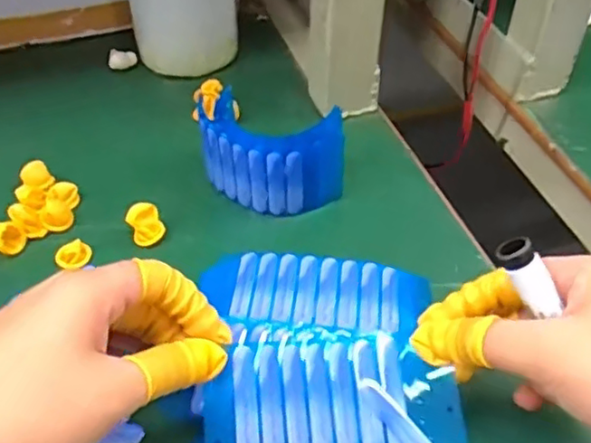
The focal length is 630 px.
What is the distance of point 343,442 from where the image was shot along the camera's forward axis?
290 millimetres

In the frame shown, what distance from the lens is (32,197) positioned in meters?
0.413

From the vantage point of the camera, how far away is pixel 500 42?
512 mm

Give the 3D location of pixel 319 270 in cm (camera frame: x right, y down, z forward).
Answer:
(1.4, 2.8, 36.5)

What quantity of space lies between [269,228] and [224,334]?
199mm

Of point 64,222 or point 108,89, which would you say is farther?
point 108,89

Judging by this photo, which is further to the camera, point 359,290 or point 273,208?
point 273,208

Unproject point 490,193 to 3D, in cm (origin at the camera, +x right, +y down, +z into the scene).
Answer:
(17.9, -2.5, 58.1)

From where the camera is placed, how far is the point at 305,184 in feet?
1.312

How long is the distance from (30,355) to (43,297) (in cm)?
2.4

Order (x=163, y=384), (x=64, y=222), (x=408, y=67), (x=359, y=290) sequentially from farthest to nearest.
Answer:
(x=408, y=67) → (x=64, y=222) → (x=359, y=290) → (x=163, y=384)

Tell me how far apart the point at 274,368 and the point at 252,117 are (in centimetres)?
24.9

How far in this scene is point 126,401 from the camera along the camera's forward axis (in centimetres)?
24.1

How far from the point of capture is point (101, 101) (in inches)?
21.03

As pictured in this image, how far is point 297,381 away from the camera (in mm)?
295

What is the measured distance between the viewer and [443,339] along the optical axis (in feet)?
0.921

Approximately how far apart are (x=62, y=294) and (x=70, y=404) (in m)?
0.041

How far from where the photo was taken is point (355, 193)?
50.6 centimetres

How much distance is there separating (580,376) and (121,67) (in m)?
0.437

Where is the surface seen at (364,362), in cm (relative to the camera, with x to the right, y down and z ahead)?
(3.3, 6.8, 30.8)

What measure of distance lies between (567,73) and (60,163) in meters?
0.401

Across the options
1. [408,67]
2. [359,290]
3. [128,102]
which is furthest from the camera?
[408,67]

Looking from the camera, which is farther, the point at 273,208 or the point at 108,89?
the point at 108,89
